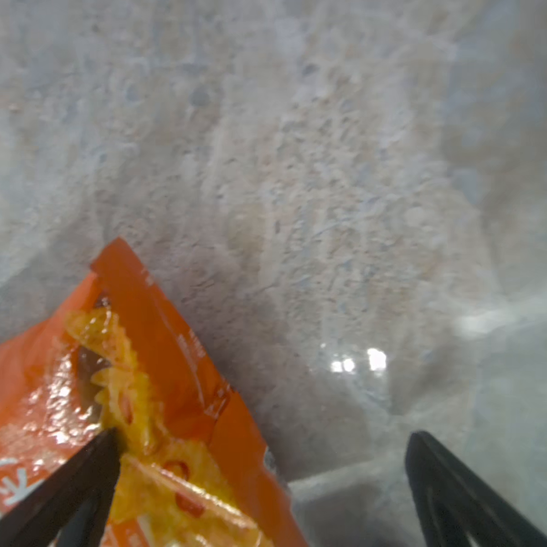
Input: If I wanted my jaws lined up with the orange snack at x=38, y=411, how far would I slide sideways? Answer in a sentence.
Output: The side-to-side move that centers the gripper on the orange snack at x=38, y=411 is 67 mm left.
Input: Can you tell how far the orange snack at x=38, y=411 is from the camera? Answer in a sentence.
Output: The orange snack at x=38, y=411 appears at a camera distance of 89 mm.
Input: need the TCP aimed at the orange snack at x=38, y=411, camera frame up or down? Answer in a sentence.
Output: To point right at the orange snack at x=38, y=411, the image-frame shift for the gripper is up.
